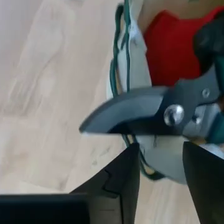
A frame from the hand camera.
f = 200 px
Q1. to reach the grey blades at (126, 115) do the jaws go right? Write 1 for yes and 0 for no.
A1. 0

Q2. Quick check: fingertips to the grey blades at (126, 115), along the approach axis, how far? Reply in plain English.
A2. 1.2 cm in the pointing direction.

